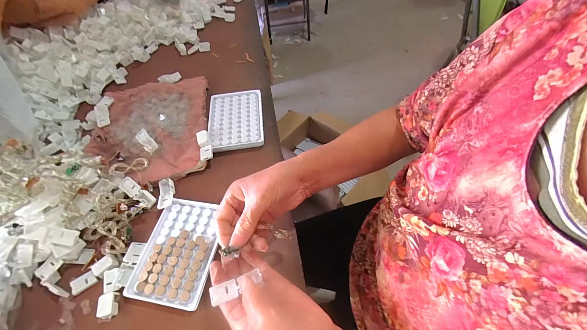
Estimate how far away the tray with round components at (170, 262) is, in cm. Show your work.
Opposite edges: (191, 200), (158, 304)
Physical size ≈ 14.3 cm
Size in the image = sqrt((191 - 158)^2 + (304 - 200)^2) = 109 px
Focal length ≈ 250 px
Depth = focal length * physical size / size in the image = 250 * 14.3 / 109 = 32.8 cm
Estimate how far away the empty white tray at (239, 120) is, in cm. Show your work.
Opposite edges: (235, 92), (235, 150)
Physical size ≈ 10.3 cm
Size in the image = 150 - 92 = 58 px
Depth = focal length * physical size / size in the image = 250 * 10.3 / 58 = 44.4 cm
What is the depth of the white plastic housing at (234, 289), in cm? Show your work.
Opposite edges: (210, 298), (262, 277)
Physical size ≈ 6.0 cm
Size in the image = sqrt((262 - 210)^2 + (298 - 277)^2) = 56 px
Depth = focal length * physical size / size in the image = 250 * 6.0 / 56 = 26.8 cm
